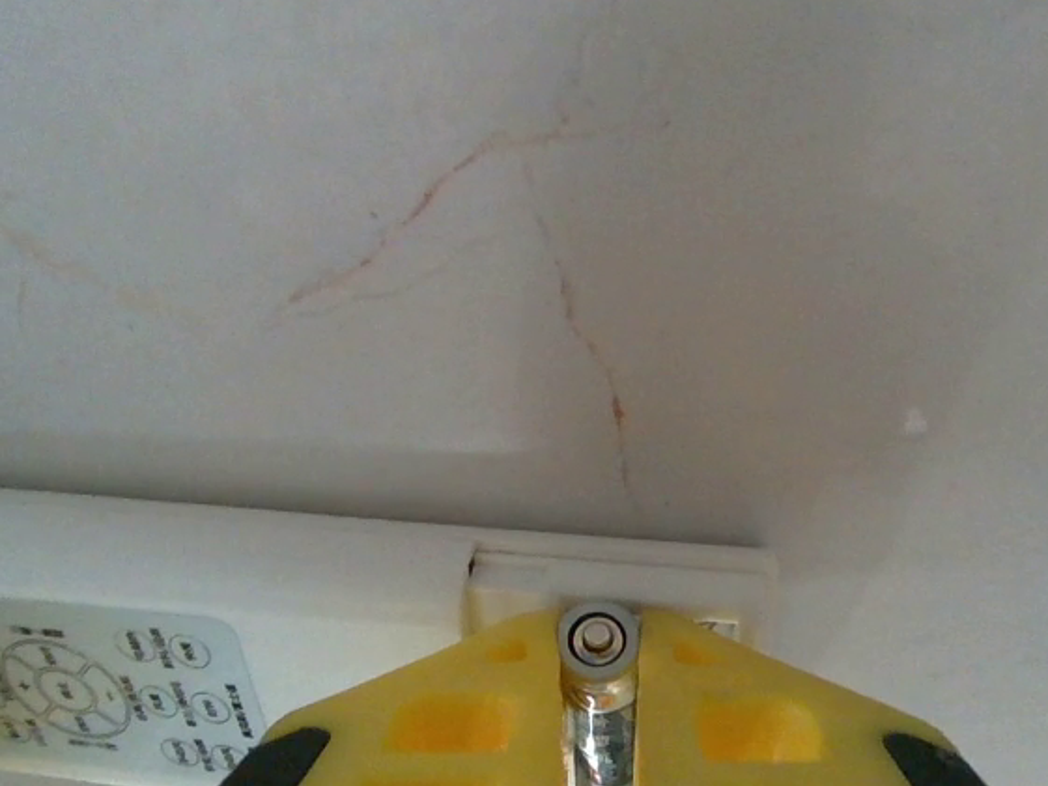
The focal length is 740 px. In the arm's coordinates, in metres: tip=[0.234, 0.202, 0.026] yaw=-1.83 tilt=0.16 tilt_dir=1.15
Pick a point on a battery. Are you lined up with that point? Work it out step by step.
Battery: pixel (598, 639)
Where the gripper would land: (604, 652)
Offset right in the picture ≈ 0.001 m
Offset up in the picture ≈ 0.009 m
Picture right, in the arm's axes = (cos(yaw), sin(yaw)) = (cos(-1.83), sin(-1.83)) = (-0.256, -0.967)
Picture up, in the arm's axes = (-sin(yaw), cos(yaw)) = (0.967, -0.256)
Move = offset right · picture right + offset up · picture up = 0.001 · (-0.256, -0.967) + 0.009 · (0.967, -0.256) = (0.008, -0.003) m
Target = tip + move = (0.234, 0.202) + (0.008, -0.003) = (0.242, 0.199) m
Length of the move = √(0.008² + (-0.003)²) = 0.009 m
Lined up (within 0.02 m)? 0.009 < 0.02, so yes
